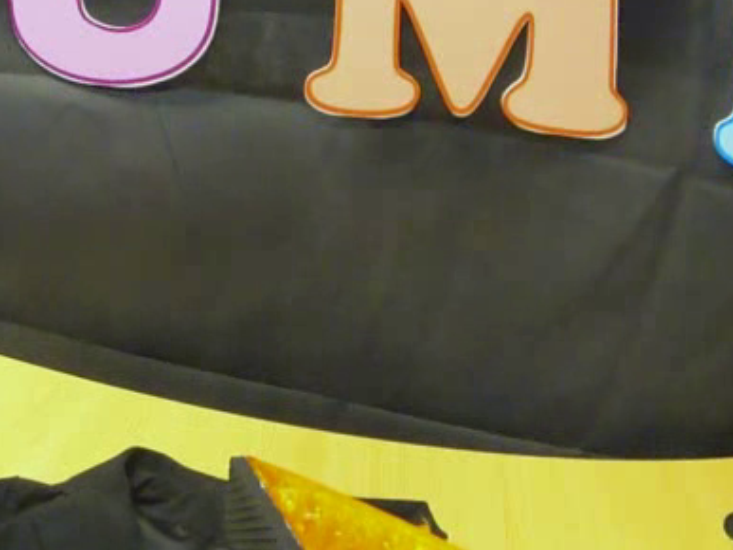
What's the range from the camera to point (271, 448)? That's 57.0 centimeters.
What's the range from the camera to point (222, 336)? That's 67.0 centimeters.
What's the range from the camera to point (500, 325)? That's 65.9 centimeters.
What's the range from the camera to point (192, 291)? That's 65.4 centimeters.
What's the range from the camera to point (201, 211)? That's 62.9 centimeters.
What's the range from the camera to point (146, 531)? That's 41.0 centimeters.
